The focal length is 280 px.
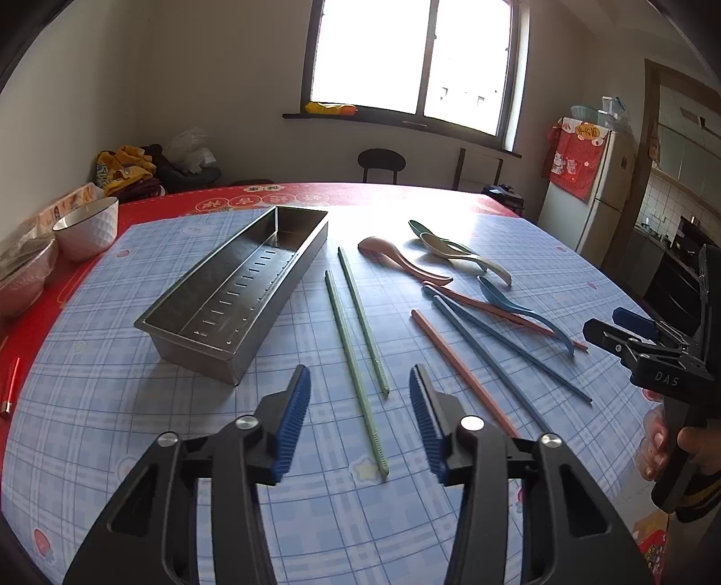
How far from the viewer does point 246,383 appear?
7.36 inches

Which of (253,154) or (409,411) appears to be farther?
(253,154)

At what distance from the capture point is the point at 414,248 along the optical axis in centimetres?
40.2

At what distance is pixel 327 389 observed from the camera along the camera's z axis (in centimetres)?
19.3

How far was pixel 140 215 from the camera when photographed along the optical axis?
447 millimetres

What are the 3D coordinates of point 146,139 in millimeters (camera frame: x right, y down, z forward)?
(-1046, -792, 894)

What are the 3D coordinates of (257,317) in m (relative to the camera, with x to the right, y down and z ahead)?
(-0.072, 0.012, 0.190)

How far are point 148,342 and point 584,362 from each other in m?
0.451

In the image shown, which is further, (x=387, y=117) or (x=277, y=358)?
(x=387, y=117)

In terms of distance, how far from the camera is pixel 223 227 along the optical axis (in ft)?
1.320

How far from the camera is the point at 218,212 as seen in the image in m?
0.461

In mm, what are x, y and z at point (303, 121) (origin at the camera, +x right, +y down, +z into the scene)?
(-270, -869, 1135)

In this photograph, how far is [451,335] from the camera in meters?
0.254

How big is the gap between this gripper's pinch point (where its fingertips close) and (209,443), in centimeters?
7.7

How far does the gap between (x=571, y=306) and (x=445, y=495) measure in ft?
1.125

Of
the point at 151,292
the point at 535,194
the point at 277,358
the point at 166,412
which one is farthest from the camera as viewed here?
the point at 535,194

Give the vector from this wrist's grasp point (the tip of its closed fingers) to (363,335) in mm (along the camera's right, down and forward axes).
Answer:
(5, -3, 113)

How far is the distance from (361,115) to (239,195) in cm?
97.8

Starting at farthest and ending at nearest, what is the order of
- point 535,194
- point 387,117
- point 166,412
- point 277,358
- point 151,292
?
point 535,194, point 387,117, point 151,292, point 277,358, point 166,412

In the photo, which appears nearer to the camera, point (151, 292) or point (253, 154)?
point (151, 292)

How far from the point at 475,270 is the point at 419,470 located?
11.72 inches

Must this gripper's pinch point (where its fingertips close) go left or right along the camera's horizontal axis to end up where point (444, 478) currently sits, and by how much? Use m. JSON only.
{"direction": "right", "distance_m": 0.024}

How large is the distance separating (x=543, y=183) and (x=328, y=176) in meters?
1.657

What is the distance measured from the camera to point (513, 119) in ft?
4.606

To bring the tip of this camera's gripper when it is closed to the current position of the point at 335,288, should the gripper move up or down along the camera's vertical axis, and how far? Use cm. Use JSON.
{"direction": "up", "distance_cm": 4.6}

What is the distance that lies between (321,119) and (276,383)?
1.356m

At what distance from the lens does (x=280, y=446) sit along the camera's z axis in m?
0.071
